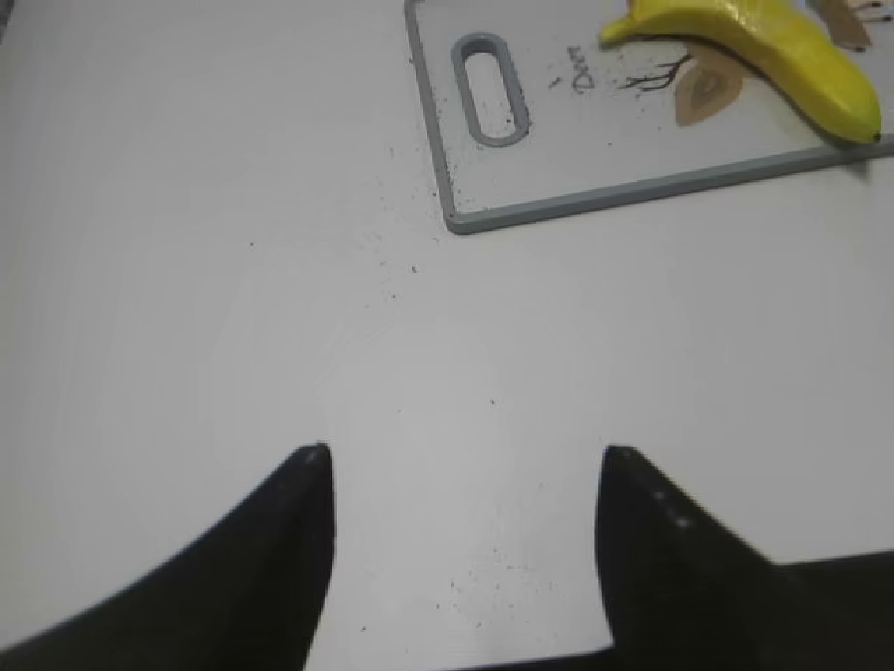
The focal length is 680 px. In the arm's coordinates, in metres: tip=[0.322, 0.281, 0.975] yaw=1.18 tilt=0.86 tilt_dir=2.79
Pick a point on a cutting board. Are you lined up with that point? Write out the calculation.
Cutting board: pixel (587, 196)
Where the gripper would land if it went straight down: (477, 619)
Offset right in the image ≈ 0.068 m
Offset up in the image ≈ 0.236 m
Image right, in the arm's axes = (cos(yaw), sin(yaw)) = (cos(1.18), sin(1.18)) = (0.381, 0.925)
Image up, in the arm's axes = (-sin(yaw), cos(yaw)) = (-0.925, 0.381)
Move = offset right · image right + offset up · image up = 0.068 · (0.381, 0.925) + 0.236 · (-0.925, 0.381) = (-0.192, 0.153) m
Target = tip + move = (0.322, 0.281) + (-0.192, 0.153) = (0.130, 0.434) m
Distance to move = √((-0.192)² + 0.153²) = 0.246 m
Lined up (within 0.02 m)? 0.246 ≥ 0.02, so no
